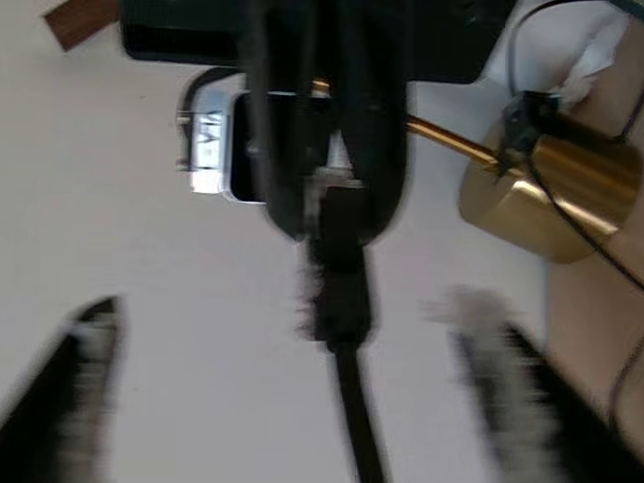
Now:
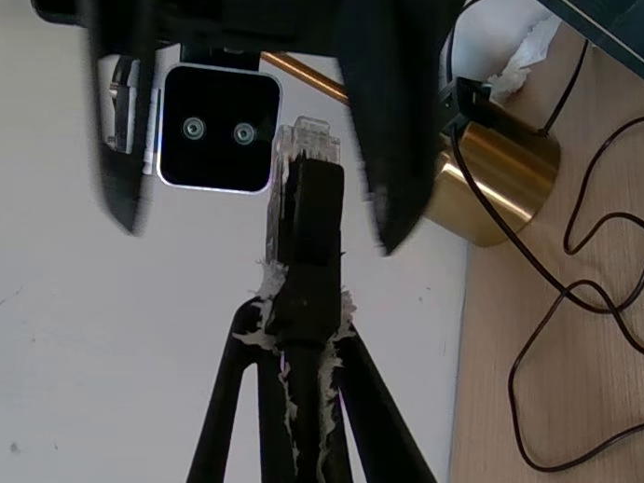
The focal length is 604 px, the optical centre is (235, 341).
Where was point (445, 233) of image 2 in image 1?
[517, 251]
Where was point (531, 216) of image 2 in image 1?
[616, 228]
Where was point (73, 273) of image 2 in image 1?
[143, 318]
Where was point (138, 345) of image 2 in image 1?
[213, 388]
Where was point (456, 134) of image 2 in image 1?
[528, 149]
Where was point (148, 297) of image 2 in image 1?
[220, 338]
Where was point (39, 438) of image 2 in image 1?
out of view
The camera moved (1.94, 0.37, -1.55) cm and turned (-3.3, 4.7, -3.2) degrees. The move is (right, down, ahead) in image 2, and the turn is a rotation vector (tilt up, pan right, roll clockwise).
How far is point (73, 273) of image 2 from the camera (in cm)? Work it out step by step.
Same point in image 1: (143, 318)
Lens distortion: small
Corrected for the turn = (143, 318) rotated by (3.3, -4.7, 3.2) degrees = (94, 276)
Parallax in x = 94 − 73 = 21 px
Pixels from centre = 94 − 235 = -141 px
Depth = (focal length × move right − pixels from centre × move ahead) / parallax = (604 × 1.94 − (-141) × (-1.55)) / 21 = (1171.76 − 218.55) / 21 = 953.21 / 21 = 45.4 cm
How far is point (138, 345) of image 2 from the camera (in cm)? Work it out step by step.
Same point in image 1: (213, 388)
Lens distortion: small
Corrected for the turn = (213, 388) rotated by (3.3, -4.7, 3.2) degrees = (162, 351)
Parallax in x = 162 − 138 = 24 px
Pixels from centre = 162 − 235 = -73 px
Depth = (focal length × move right − pixels from centre × move ahead) / parallax = (604 × 1.94 − (-73) × (-1.55)) / 24 = (1171.76 − 113.15) / 24 = 1058.61 / 24 = 44.1 cm
